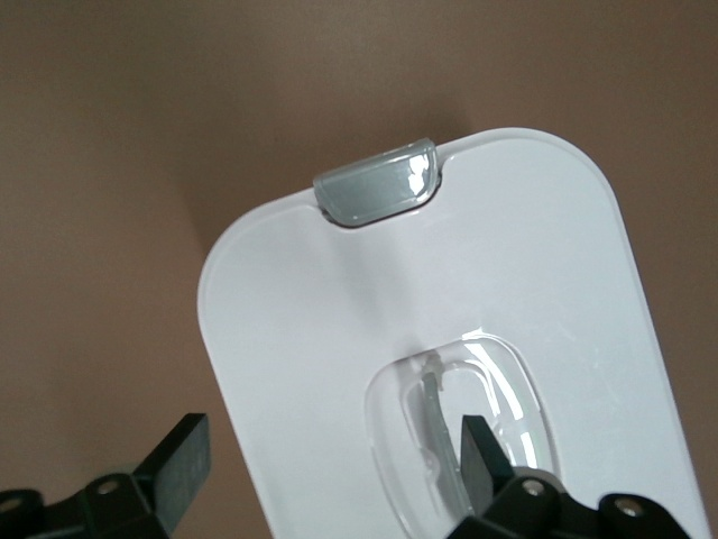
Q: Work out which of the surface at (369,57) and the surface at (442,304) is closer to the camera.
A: surface at (442,304)
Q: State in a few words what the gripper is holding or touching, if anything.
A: Nothing clearly held
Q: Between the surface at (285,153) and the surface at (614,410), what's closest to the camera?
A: surface at (614,410)
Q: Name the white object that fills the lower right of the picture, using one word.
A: Lid
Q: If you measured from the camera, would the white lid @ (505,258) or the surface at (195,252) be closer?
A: white lid @ (505,258)
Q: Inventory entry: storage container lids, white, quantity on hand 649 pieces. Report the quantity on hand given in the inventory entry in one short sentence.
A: The quantity on hand is 649 pieces.
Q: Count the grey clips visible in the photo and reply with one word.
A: One
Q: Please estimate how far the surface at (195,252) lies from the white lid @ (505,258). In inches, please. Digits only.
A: 10.8
